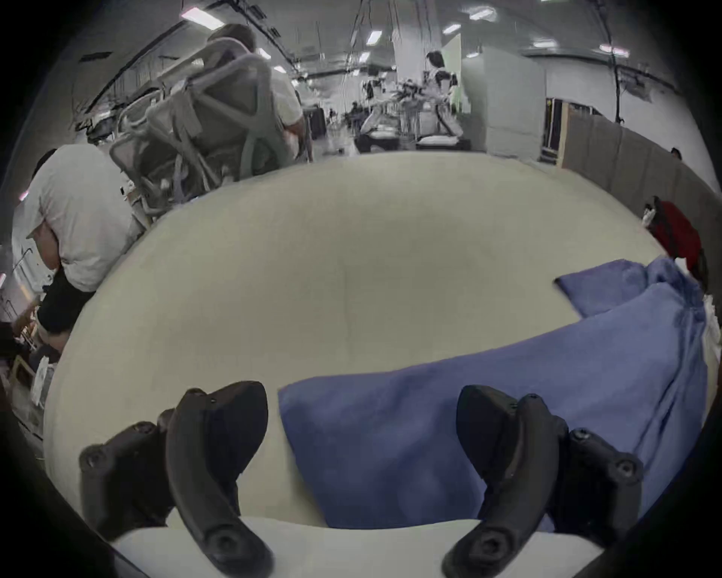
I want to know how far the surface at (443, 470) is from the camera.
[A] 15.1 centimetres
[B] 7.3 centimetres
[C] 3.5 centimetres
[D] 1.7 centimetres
[B] 7.3 centimetres
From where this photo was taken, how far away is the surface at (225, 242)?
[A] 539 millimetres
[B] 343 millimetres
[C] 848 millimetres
[B] 343 millimetres
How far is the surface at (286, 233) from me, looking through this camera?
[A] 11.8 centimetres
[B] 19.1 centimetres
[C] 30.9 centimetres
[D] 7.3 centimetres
[C] 30.9 centimetres
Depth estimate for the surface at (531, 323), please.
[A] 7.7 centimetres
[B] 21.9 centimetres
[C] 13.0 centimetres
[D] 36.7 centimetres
[C] 13.0 centimetres
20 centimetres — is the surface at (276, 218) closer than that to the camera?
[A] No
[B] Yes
[A] No
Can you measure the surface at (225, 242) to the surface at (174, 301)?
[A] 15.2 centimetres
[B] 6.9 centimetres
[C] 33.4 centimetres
[A] 15.2 centimetres
